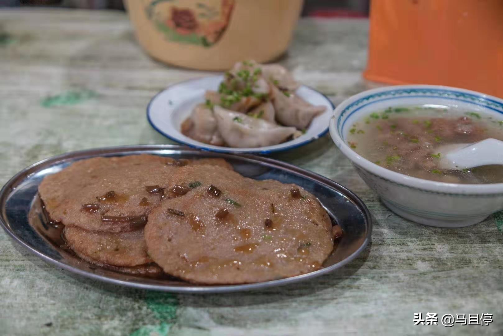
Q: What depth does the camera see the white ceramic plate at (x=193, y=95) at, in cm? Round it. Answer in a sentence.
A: From the viewpoint of this photo, the white ceramic plate at (x=193, y=95) is 67 centimetres away.
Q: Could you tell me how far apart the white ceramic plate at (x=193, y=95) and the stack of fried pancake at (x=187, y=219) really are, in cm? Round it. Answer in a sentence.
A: The estimated distance from the stack of fried pancake at (x=187, y=219) to the white ceramic plate at (x=193, y=95) is 25 centimetres.
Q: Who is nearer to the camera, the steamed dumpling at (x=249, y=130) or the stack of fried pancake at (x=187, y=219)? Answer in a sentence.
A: Of the steamed dumpling at (x=249, y=130) and the stack of fried pancake at (x=187, y=219), the one in front from the camera's view is the stack of fried pancake.
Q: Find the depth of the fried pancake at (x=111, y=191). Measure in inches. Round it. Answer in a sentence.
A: Along the camera's viewing axis, the fried pancake at (x=111, y=191) is 19 inches out.
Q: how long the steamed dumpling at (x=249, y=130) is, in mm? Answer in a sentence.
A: The longest visible dimension of the steamed dumpling at (x=249, y=130) is 66 millimetres.
